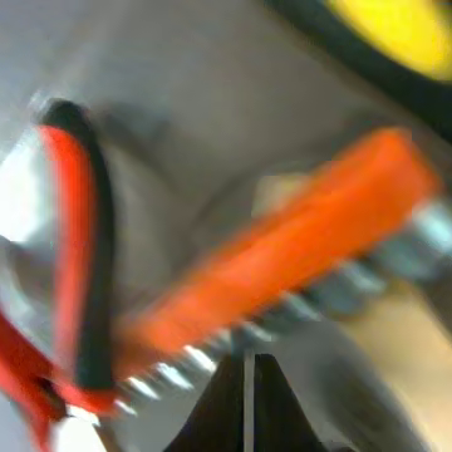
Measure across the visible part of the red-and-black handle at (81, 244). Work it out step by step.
Actual size ≈ 8.2 cm
Edges: (73, 103), (91, 410)
Apparent size = √((91 - 73)² + (410 - 103)²) = 308 px
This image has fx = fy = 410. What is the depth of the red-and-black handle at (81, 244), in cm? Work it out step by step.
Depth = focal length · actual size / apparent size = 410 · 8.2 / 308 = 10.9 cm
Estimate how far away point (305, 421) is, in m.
0.064
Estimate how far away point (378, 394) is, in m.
0.111
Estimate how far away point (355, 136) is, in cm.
10.5
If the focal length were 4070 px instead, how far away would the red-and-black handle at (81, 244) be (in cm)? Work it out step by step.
Depth = focal length · actual size / apparent size = 4070 · 8.2 / 308 = 108.4 cm
